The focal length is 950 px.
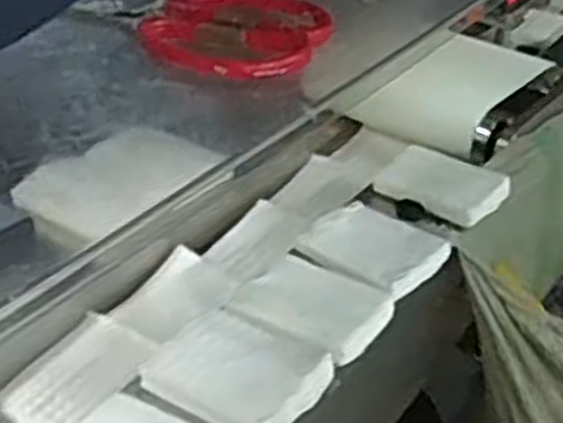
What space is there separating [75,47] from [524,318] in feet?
1.546

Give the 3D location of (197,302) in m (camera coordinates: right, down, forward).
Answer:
(-0.064, 0.070, 0.750)

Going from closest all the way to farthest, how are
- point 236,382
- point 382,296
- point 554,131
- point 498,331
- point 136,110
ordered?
point 136,110, point 236,382, point 382,296, point 498,331, point 554,131

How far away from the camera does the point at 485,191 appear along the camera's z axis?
0.780 metres

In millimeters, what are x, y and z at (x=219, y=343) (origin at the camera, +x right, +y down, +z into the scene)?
(-39, 84, 621)

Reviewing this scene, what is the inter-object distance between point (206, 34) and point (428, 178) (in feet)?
1.052

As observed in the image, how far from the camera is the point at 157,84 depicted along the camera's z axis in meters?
0.475

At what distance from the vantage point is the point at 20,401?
2.181 feet

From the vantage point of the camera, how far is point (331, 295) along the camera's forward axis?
2.215 ft

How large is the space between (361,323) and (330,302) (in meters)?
0.028

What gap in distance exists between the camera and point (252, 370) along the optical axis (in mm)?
591

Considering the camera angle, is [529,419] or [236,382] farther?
[529,419]

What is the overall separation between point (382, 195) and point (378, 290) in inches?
5.62

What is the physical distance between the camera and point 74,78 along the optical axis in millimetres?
472

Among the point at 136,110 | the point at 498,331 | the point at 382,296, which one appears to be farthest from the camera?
the point at 498,331

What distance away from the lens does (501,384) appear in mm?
842

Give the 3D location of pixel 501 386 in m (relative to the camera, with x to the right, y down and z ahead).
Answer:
(0.197, 0.157, 0.843)

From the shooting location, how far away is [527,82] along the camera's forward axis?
1.009 m

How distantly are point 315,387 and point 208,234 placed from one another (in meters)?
0.245

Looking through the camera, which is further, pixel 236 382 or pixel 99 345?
pixel 99 345

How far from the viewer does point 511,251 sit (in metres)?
0.970

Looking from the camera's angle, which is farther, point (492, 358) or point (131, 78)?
point (492, 358)

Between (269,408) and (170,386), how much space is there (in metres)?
0.066
